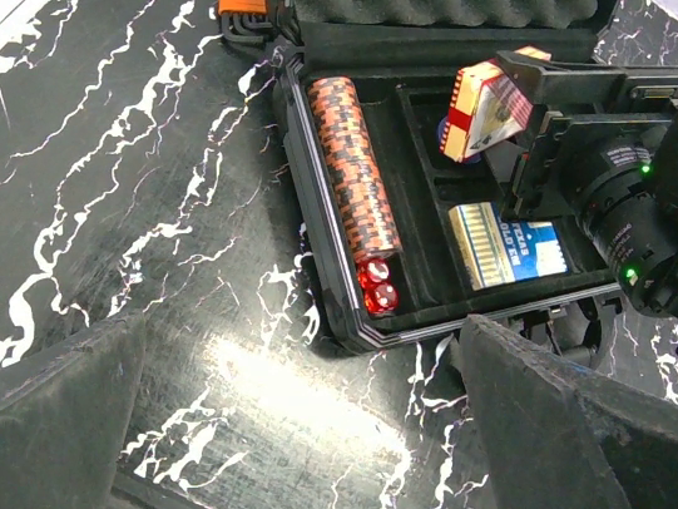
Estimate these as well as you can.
Where along the depth axis is the blue card box near (508, 243), counting from the camera in millimeters?
424

Looking at this photo, is the spot at (593, 451) or the spot at (356, 38) farther from where the picture was taken?
spot at (356, 38)

Say the depth of the spot at (411, 120). Measure in millimeters.
437

Check whether the spot at (277, 359) lies at a greater depth than the spot at (510, 420). Write 1 for yes and 0 for no.
1

I need to know: is the spot at (508, 326) nearer the camera than the spot at (659, 465) is? Write 1 for yes and 0 for no.
0

How far apart, point to point, are the blue card box near (508, 243) and the spot at (277, 359) in millimeters?
198

Between the spot at (593, 451) and the spot at (356, 38), what's the distance in millimeters?
363

